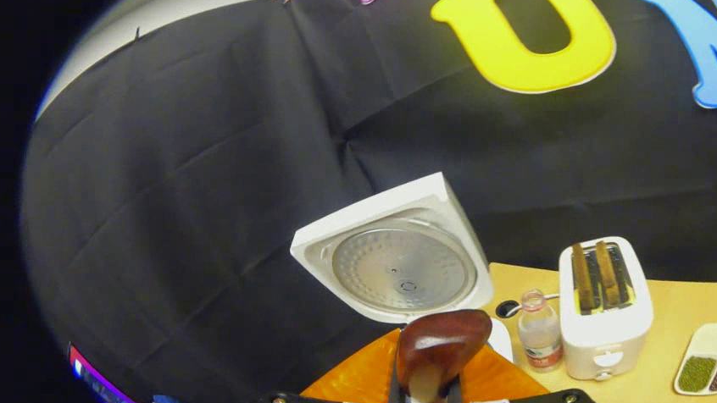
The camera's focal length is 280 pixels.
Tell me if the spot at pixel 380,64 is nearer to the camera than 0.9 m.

yes

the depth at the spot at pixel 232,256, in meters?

0.794

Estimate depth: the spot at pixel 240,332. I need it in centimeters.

78.9

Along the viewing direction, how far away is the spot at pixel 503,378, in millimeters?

73

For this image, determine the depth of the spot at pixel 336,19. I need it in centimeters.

59.1

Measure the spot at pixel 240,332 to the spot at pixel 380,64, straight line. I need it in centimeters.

100.9

